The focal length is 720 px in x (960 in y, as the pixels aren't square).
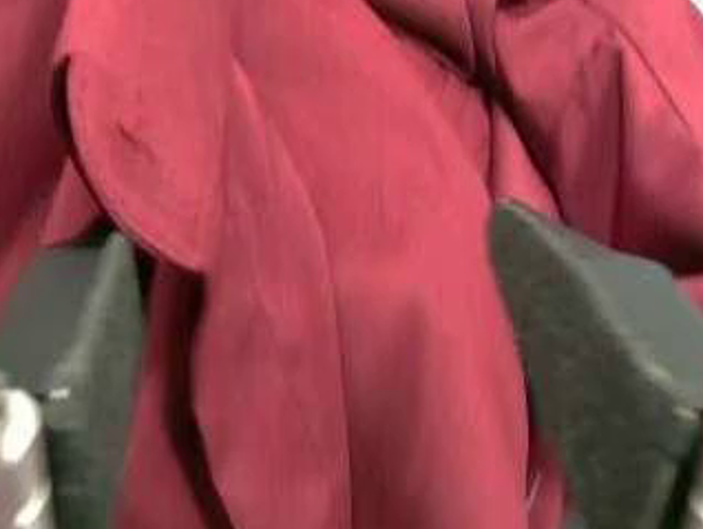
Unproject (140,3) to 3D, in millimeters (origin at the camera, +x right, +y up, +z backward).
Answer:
(-42, 38, -135)

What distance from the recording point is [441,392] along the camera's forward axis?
0.527ft

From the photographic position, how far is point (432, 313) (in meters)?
0.17

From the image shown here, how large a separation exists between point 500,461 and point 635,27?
0.382ft

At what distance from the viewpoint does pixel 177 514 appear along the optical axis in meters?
0.15

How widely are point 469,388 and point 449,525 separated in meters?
0.02

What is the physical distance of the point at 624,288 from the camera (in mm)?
115

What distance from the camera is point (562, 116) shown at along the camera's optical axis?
0.22 m

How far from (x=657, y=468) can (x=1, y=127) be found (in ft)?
0.45

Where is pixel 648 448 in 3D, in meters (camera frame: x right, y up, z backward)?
(0.039, -0.018, -0.101)

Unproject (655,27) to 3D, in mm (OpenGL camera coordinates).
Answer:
(89, 53, -224)

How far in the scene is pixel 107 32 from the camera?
124 mm

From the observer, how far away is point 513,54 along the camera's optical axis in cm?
22.8

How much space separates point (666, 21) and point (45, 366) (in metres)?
0.20

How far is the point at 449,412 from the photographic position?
6.28 inches

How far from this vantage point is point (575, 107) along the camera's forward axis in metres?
0.22

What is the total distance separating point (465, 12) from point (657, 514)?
0.16m
